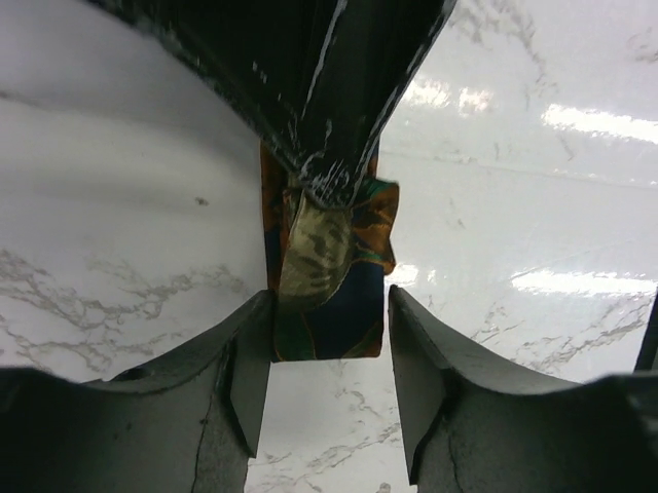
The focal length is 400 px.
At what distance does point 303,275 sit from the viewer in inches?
5.42

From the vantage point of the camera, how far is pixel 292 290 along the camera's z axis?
0.451 ft

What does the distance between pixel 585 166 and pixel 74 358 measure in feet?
0.781

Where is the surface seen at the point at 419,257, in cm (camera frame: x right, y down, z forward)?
(3.8, 0.4, 18.1)

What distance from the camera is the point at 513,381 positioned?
0.068m

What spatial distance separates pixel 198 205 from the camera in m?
0.155

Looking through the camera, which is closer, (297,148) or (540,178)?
(297,148)

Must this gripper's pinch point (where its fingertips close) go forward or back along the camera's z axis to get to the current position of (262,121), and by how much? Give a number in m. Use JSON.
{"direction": "back", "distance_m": 0.039}

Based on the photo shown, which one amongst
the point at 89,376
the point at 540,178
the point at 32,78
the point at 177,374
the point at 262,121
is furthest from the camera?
the point at 540,178

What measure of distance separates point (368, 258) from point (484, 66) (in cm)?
10.0

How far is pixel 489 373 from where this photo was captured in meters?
0.075

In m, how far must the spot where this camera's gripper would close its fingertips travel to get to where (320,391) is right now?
0.059

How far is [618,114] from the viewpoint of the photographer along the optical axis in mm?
187

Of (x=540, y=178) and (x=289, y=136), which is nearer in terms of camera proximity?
(x=289, y=136)

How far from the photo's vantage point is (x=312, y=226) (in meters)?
0.141

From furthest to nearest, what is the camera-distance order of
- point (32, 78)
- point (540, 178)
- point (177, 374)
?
point (540, 178)
point (32, 78)
point (177, 374)

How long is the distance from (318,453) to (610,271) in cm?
17.3

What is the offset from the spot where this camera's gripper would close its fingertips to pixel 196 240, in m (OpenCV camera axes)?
(-0.052, -0.021, 0.009)

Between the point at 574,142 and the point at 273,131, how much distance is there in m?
0.147

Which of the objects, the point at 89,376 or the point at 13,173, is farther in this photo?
the point at 89,376

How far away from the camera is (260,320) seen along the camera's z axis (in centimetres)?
12.1

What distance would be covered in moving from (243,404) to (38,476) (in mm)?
64

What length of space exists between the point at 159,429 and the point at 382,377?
0.148m

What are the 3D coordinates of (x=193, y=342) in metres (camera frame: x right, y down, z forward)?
(-0.033, 0.022, 0.095)

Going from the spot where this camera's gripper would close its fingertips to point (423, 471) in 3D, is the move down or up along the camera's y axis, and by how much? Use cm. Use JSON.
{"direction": "down", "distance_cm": 3.4}

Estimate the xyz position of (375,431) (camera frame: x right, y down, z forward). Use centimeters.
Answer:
(2.0, 9.0, 19.6)

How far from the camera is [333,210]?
141mm
